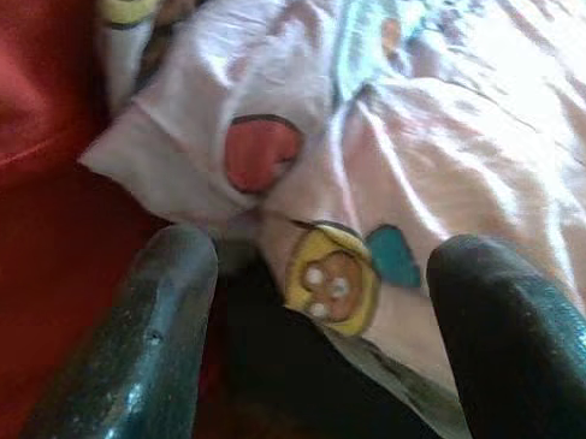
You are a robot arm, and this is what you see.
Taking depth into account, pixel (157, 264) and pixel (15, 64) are 22.1 centimetres apart.
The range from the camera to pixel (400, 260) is 32.7 centimetres.
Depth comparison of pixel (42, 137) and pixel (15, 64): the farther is pixel (42, 137).
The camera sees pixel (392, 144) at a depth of 34.7 centimetres.
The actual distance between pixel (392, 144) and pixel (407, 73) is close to 8.8 centimetres.
